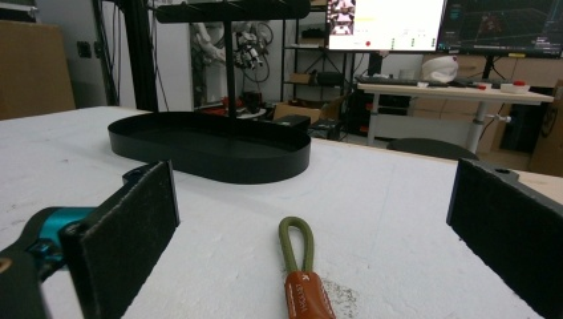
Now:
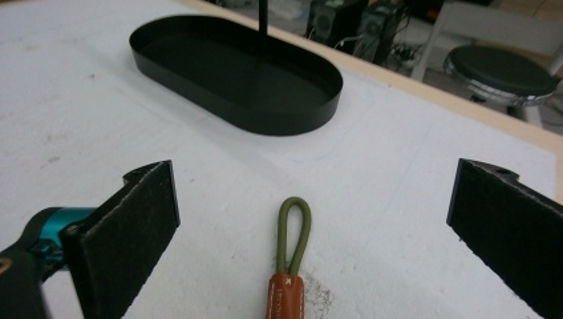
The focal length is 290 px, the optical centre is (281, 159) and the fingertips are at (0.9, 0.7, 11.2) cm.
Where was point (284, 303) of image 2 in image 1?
[307, 296]
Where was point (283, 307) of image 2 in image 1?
[307, 298]
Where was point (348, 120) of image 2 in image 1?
[322, 168]
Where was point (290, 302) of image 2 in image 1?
[313, 294]
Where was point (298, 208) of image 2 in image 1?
[296, 227]
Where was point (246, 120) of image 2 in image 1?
[228, 169]
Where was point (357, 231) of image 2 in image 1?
[360, 239]
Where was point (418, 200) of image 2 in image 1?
[407, 211]
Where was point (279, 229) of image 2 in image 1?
[282, 242]
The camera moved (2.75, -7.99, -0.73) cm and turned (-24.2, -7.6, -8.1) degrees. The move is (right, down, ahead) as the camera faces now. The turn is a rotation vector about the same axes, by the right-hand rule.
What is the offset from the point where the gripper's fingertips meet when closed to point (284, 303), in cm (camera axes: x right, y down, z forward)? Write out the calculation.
Match in image 1: (307, 296)
Lens distortion: small
With the camera's turn undone = (307, 296) rotated by (24.2, 7.6, 8.1) degrees = (332, 170)
Parallax in y = 170 - 303 = -133 px
Pixels from centre = 170 - 159 = 11 px
Depth = (focal length * move down - pixels from centre * move ahead) / parallax = (290 * (-7.99) - 11 * (-0.73)) / (-133) = (-2317.1 - (-8.03)) / (-133) = -2309.07 / (-133) = 17.4 cm
Right of the camera = (x - centre x) * depth / focal length = (284 - 281) * 17.4 / 290 = 0.2 cm
Down from the camera = (y - centre y) * depth / focal length = (303 - 159) * 17.4 / 290 = 8.6 cm
From the fingertips = (right, down, depth) - fingertips = (0.2, 8.6, 17.4) - (0.9, 0.7, 11.2) = (-0.7, 7.9, 6.2) cm
Would the fingertips close on that exact spot? no
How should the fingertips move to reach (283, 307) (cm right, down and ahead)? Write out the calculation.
Match in image 1: (307, 298)
Lens distortion: small
With the camera's turn undone = (307, 298) rotated by (24.2, 7.6, 8.1) degrees = (332, 172)
Parallax in y = 172 - 307 = -135 px
Pixels from centre = 172 - 159 = 13 px
Depth = (focal length * move down - pixels from centre * move ahead) / parallax = (290 * (-7.99) - 13 * (-0.73)) / (-135) = (-2317.1 - (-9.49)) / (-135) = -2307.61 / (-135) = 17.1 cm
Right of the camera = (x - centre x) * depth / focal length = (283 - 281) * 17.1 / 290 = 0.1 cm
Down from the camera = (y - centre y) * depth / focal length = (307 - 159) * 17.1 / 290 = 8.7 cm
From the fingertips = (right, down, depth) - fingertips = (0.1, 8.7, 17.1) - (0.9, 0.7, 11.2) = (-0.8, 8.0, 5.9) cm
Would the fingertips close on that exact spot? no
